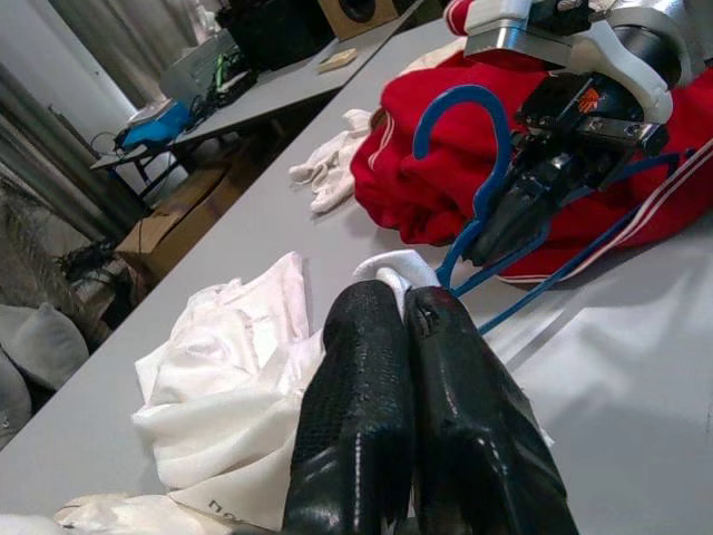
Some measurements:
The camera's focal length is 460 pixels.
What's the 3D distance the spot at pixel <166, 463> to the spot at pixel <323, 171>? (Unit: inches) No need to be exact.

about 17 inches

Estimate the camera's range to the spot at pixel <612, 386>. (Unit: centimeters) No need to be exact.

about 25 centimeters

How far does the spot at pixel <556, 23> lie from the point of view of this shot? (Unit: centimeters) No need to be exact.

about 21 centimeters

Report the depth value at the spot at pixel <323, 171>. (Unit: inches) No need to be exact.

about 25 inches

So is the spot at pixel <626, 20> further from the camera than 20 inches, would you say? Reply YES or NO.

NO

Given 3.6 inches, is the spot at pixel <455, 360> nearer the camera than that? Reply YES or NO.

YES

